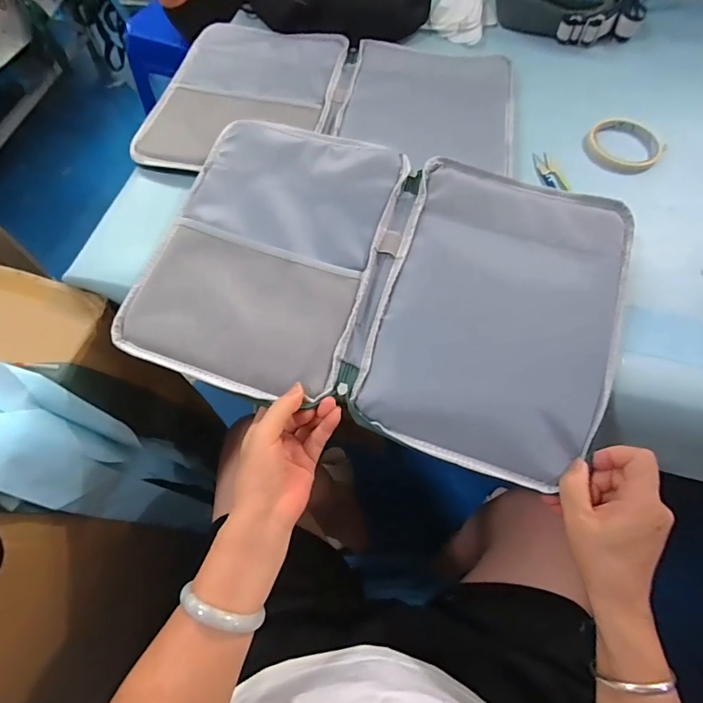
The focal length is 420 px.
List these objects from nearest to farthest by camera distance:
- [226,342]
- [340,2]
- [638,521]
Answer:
[638,521] → [226,342] → [340,2]

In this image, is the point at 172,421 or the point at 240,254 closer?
the point at 240,254

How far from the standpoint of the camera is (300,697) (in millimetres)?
363

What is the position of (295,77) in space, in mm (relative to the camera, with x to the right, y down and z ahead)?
(-77, -375, 557)

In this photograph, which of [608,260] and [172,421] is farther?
[172,421]

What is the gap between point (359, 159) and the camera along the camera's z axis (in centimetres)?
45.4

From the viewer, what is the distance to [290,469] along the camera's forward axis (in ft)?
1.191

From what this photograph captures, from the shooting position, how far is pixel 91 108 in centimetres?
148.6

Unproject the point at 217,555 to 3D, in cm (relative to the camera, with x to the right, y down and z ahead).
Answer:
(-10.4, 15.7, 32.3)

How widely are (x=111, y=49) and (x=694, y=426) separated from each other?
2.137 meters

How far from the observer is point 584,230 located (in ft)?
1.414

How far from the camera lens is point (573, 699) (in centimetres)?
41.6

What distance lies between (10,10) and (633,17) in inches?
66.45

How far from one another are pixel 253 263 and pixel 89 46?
190.0 cm

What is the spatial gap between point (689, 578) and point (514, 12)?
1.223 metres

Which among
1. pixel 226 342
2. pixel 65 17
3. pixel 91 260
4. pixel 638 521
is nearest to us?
pixel 638 521

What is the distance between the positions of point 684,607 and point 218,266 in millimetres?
1250

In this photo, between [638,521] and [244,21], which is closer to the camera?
[638,521]

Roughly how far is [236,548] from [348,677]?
0.165 metres

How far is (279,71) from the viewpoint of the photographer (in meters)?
0.560

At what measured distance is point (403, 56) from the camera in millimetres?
560

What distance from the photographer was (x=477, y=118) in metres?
0.530

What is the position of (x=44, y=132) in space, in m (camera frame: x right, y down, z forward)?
(-1.090, -0.779, 1.437)
